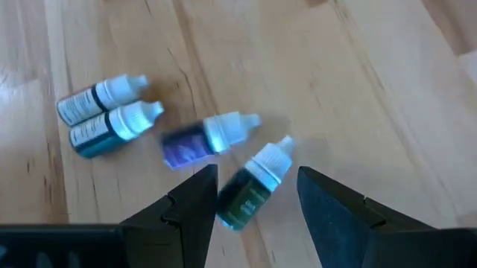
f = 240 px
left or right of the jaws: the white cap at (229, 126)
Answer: Left, that's it.
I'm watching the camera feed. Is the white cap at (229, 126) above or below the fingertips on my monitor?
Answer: In the picture, the white cap at (229, 126) is above the fingertips.
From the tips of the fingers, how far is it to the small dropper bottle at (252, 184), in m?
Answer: It measures 0.008 m.
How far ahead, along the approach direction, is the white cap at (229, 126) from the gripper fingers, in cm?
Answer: Looks like 1.4 cm.
